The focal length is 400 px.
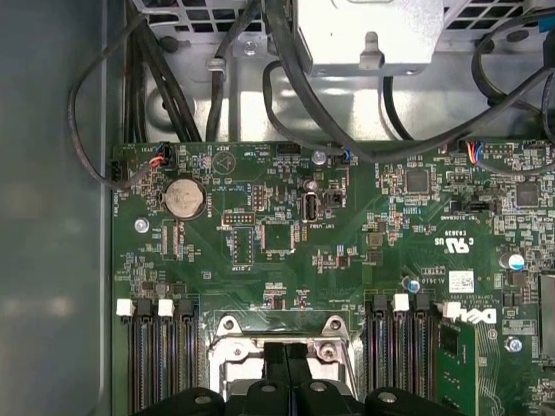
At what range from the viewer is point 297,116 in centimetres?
22.5

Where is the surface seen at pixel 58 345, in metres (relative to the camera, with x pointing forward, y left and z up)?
(0.160, 0.091, -0.057)

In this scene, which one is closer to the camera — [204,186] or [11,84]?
[11,84]

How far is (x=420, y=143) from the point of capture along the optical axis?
20.4 cm

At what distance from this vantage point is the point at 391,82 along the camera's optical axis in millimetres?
220

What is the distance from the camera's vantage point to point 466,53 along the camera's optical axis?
0.230m

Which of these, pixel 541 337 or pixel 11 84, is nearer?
pixel 11 84

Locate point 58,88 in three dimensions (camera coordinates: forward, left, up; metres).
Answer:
(0.159, 0.091, 0.049)

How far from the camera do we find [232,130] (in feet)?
0.740

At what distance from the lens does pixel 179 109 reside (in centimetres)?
22.2

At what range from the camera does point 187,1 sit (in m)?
0.187

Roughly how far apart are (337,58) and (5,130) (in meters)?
0.110

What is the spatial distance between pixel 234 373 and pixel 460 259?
0.431 ft

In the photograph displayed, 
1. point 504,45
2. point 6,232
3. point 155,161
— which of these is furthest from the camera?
point 504,45

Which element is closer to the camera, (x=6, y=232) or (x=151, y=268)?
(x=6, y=232)

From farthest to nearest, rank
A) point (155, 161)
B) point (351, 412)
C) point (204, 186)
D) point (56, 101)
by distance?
point (204, 186) → point (155, 161) → point (56, 101) → point (351, 412)

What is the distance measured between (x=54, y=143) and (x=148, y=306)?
0.086 meters

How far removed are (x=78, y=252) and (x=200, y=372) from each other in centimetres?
8.7

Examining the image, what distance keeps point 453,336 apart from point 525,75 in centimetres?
15.4

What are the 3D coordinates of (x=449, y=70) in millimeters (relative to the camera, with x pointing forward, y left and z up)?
(229, -98, 79)

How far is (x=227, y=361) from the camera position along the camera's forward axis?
20.2 centimetres

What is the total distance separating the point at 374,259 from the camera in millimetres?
210

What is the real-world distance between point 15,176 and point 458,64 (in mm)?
228
